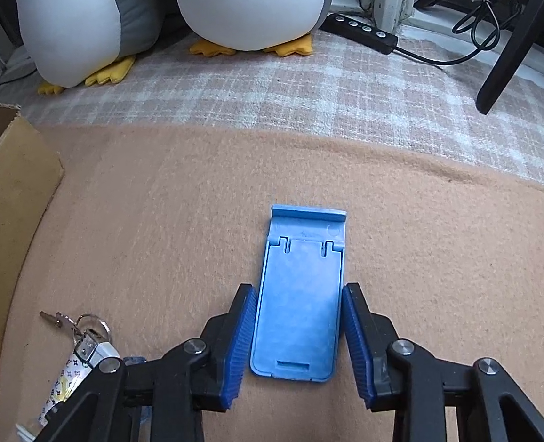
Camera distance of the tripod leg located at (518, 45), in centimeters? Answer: 11.8 cm or so.
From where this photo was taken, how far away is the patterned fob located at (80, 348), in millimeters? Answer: Looks like 114 mm.
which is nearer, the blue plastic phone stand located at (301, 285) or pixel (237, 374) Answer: Going with pixel (237, 374).
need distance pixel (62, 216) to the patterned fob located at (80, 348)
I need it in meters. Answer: Somewhere around 0.094 m.
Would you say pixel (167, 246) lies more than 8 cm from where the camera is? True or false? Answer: true
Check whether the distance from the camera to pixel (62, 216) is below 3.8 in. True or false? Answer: false
